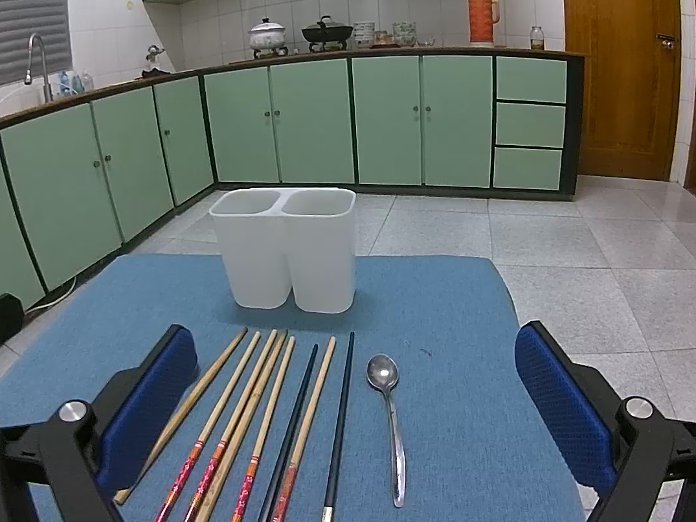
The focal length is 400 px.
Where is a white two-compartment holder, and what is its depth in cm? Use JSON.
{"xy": [291, 250], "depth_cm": 40.2}
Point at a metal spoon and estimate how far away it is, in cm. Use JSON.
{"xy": [391, 419], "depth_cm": 28.6}
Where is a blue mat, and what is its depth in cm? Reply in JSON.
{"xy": [459, 516], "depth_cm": 20.0}
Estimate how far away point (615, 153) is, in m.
2.23
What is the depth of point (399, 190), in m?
2.16
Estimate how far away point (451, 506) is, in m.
0.21
